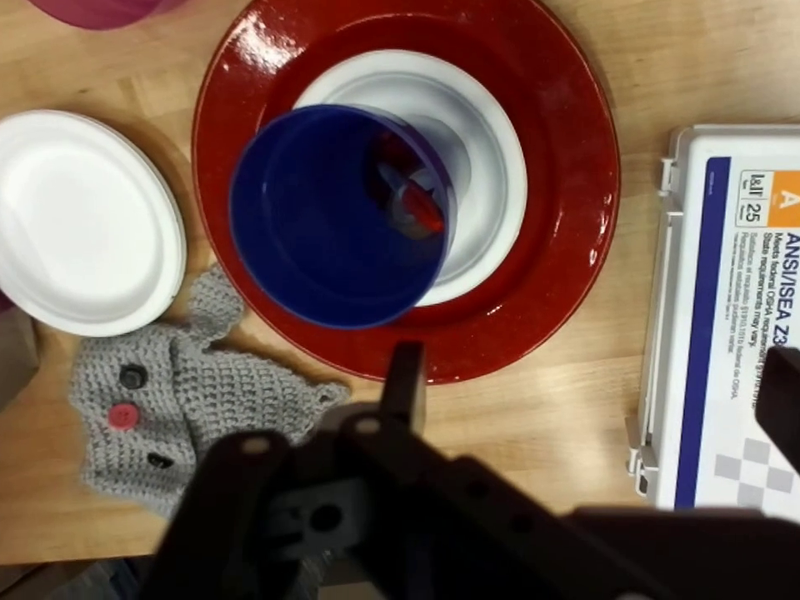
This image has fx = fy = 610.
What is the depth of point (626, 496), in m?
0.439
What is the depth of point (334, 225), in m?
0.318
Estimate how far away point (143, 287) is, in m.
0.415
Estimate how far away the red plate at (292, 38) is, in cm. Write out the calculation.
True size ≈ 25.3 cm
Edges: (197, 191), (618, 191)
Size in pixels = 618 − 197 = 421 px
Depth = focal length × true size / size in pixels = 610 × 25.3 / 421 = 36.7 cm
